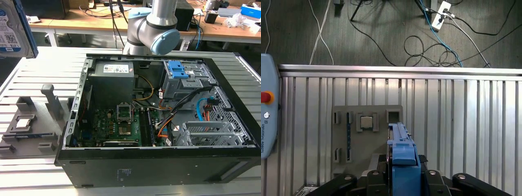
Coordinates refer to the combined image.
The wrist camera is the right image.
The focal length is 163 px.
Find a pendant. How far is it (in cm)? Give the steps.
Pixel: (268, 122)
Endpoints: (270, 54), (270, 153)
Span in the image = 153 - 54 = 99 px
True span ≈ 28.0 cm
Depth = focal length * true span / span in the image = 163 * 28.0 / 99 = 46.1 cm
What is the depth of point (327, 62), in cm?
132.6
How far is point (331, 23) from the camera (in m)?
1.329
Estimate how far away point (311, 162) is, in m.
0.481
